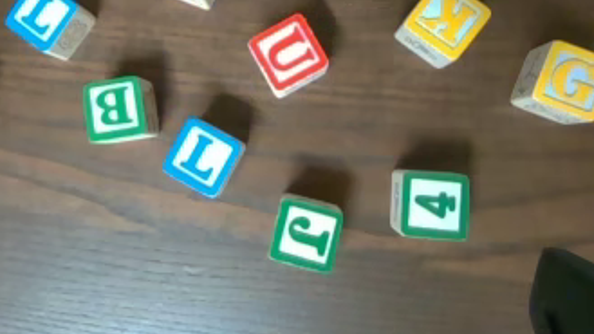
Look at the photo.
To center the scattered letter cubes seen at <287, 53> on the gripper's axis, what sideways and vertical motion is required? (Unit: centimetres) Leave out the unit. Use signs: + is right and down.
3.4, 2.7
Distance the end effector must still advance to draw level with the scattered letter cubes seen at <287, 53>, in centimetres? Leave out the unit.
20.0
